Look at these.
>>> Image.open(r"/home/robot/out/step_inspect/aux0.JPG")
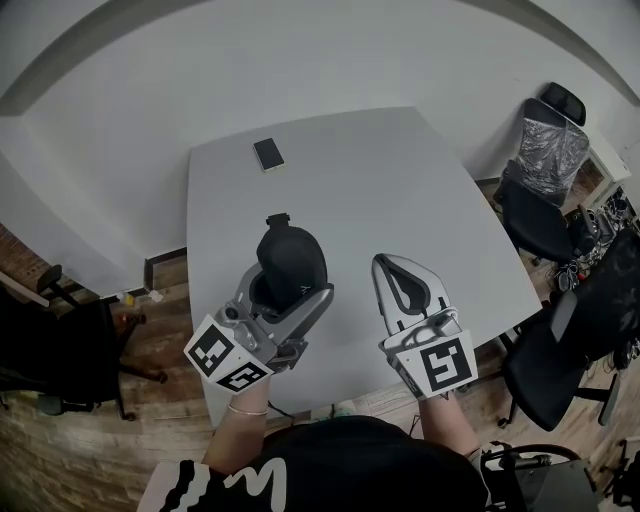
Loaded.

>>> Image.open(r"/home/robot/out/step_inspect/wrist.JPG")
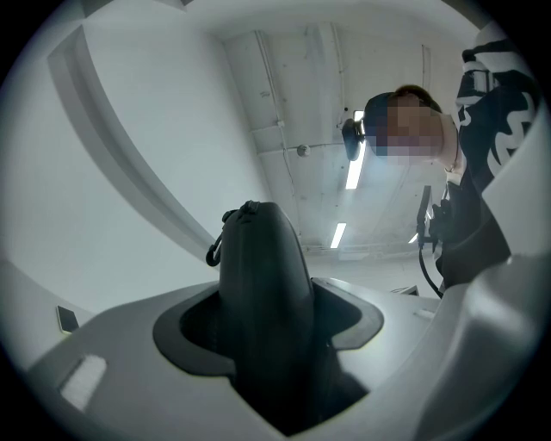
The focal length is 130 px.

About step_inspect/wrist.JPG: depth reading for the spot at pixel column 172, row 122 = 55 centimetres
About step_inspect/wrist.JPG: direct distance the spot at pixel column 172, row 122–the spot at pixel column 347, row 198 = 337 centimetres
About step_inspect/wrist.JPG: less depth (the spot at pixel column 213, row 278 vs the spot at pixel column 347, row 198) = The spot at pixel column 213, row 278
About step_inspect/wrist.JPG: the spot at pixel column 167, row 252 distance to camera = 69 centimetres
